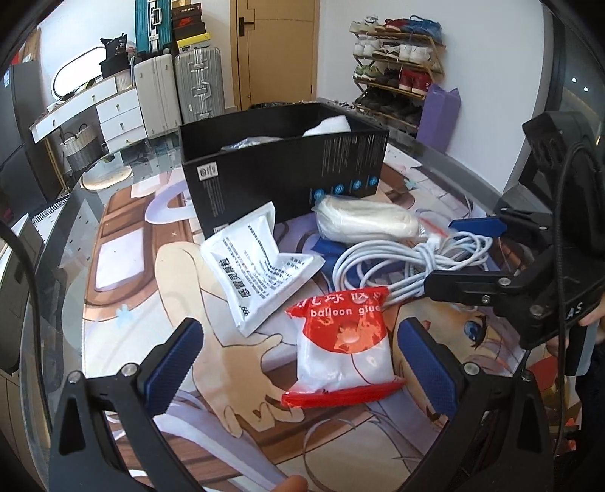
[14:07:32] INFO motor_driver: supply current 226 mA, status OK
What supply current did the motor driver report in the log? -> The motor driver reported a supply current of 226 mA.
camera to the purple bag @ (441,117) distance pls
Use centimeters. -> 100.6cm
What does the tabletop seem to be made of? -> It seems to be made of clear glass.
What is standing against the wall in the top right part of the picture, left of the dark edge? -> It is a multi-level rack filled with shoes.
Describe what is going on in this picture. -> A glass table with an illustrated mat holds an open black box, some packets and a coiled white cable, with dark gripper jaws reaching in from the bottom. Another black gripper-like device is on the right, with a hand beside it. Suitcases, a white desk with drawers, a door and a rack of shoes are in the room behind.
